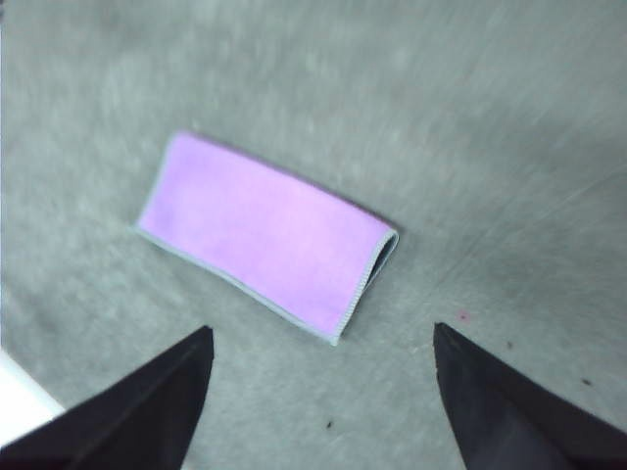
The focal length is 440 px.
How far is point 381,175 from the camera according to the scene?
393mm

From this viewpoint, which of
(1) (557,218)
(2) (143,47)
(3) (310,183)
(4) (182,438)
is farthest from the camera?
(2) (143,47)

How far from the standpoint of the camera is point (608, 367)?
0.302 metres

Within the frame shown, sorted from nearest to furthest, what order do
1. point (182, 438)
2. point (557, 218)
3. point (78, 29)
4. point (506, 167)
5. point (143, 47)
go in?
point (182, 438)
point (557, 218)
point (506, 167)
point (143, 47)
point (78, 29)

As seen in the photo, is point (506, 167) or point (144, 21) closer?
point (506, 167)

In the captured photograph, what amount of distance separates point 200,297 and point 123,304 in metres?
0.083

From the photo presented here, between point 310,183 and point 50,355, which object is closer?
point 310,183

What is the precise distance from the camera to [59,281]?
463 millimetres

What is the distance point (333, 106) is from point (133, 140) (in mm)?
228

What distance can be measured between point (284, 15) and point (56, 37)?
0.326 metres

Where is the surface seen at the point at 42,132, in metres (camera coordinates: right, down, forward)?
(-0.337, -0.122, 0.536)

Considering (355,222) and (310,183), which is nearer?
(355,222)

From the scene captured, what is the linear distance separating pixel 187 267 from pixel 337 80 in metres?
0.232

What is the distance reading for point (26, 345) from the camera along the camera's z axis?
451 millimetres

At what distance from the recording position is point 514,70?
15.07 inches

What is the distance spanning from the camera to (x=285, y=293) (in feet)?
1.241

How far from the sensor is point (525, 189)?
352mm

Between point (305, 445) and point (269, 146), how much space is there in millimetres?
269

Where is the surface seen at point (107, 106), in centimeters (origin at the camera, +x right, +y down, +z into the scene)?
(-24.9, -14.8, 51.7)

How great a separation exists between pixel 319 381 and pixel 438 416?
0.094 m

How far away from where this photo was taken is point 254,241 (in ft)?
1.326

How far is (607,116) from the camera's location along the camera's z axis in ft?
1.147

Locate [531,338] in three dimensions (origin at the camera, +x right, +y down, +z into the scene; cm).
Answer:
(15.1, 7.5, 32.1)
